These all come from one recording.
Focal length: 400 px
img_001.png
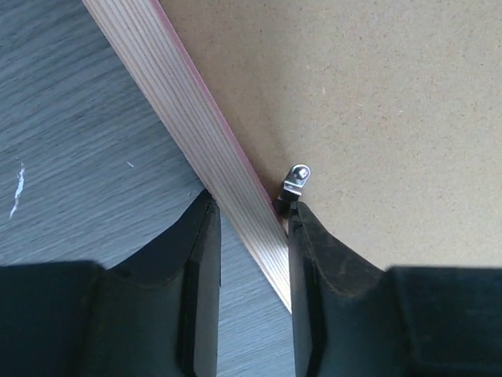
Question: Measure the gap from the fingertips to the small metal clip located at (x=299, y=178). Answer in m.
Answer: About 0.021m.

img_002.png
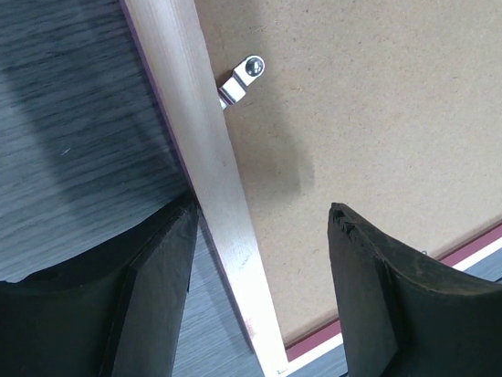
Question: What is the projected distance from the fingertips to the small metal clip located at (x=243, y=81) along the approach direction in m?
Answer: About 0.019m.

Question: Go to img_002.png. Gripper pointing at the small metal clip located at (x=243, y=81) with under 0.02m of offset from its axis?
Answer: No.

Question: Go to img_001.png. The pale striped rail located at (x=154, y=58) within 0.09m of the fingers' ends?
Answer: Yes.

